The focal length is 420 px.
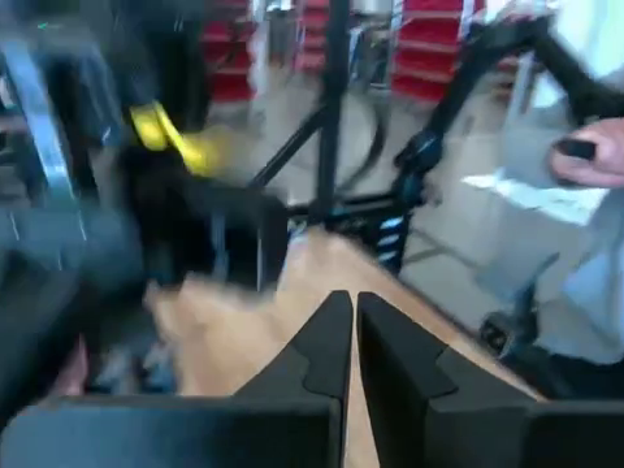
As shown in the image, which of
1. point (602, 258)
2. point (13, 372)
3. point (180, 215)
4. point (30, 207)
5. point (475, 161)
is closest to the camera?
point (13, 372)

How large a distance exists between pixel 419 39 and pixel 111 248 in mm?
5331

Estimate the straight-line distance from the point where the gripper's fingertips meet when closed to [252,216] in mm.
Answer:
96

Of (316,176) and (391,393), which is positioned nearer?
(391,393)

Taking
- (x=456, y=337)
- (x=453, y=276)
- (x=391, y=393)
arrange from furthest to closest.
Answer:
(x=453, y=276), (x=456, y=337), (x=391, y=393)

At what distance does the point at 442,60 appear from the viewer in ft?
15.185

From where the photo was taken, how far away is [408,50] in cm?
497.3

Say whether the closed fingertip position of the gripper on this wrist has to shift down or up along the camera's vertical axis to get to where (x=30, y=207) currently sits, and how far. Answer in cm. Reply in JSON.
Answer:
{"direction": "up", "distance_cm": 3.0}

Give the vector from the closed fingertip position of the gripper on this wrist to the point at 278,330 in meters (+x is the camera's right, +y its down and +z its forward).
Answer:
(-0.055, 0.111, 0.458)

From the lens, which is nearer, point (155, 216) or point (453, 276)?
point (155, 216)

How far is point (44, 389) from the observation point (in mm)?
134

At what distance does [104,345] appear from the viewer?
170 millimetres

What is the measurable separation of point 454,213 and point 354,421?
2.797 m

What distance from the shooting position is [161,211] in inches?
7.31

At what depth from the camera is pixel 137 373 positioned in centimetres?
21.9

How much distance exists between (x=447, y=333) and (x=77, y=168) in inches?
20.87

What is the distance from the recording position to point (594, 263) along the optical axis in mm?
766

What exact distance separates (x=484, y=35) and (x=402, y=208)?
1.236ft

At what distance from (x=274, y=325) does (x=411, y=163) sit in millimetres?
530

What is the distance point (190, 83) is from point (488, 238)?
274.6 cm

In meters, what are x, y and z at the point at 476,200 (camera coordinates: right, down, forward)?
(1.291, -0.260, 3.305)

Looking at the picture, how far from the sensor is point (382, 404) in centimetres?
7.8

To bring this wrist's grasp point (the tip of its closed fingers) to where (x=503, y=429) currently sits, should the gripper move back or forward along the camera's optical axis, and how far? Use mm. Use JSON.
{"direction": "back", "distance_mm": 72}

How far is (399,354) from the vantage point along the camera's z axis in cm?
7.1

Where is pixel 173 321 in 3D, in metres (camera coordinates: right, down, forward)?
(-0.189, 0.120, 0.572)

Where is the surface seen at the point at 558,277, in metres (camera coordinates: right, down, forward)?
(0.519, 0.092, 0.881)
